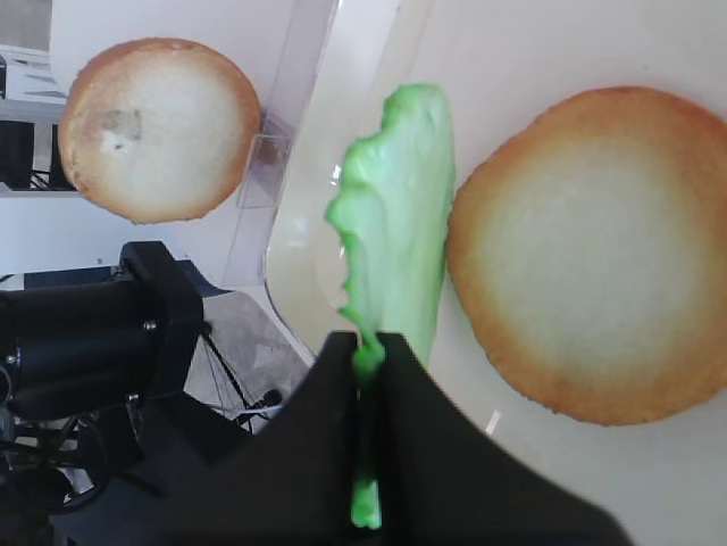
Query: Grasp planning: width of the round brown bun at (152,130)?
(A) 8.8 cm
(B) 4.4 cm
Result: A
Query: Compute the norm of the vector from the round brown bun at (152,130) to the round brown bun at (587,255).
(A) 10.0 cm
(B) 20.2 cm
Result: B
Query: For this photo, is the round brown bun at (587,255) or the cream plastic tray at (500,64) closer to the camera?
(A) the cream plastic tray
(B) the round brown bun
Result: B
